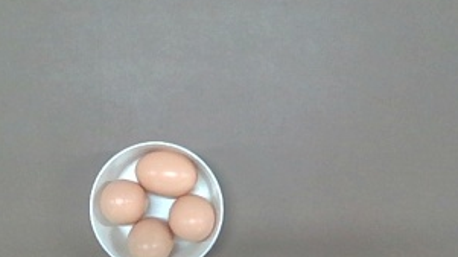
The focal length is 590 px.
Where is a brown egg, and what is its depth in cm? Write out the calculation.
Position in the image: (192, 215)
Endpoints: (169, 218), (215, 218)
Size in the image = 215 - 169 = 46 px
Actual size ≈ 4.1 cm
Distance = focal length × actual size / size in the image = 590 × 4.1 / 46 = 52.6 cm
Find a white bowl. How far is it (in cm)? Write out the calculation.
Position in the image: (111, 237)
Endpoints: (90, 208), (222, 208)
Size in the image = 222 - 90 = 132 px
Actual size ≈ 12.0 cm
Distance = focal length × actual size / size in the image = 590 × 12.0 / 132 = 53.6 cm
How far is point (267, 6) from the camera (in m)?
0.547
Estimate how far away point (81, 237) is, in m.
0.574
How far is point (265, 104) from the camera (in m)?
0.557
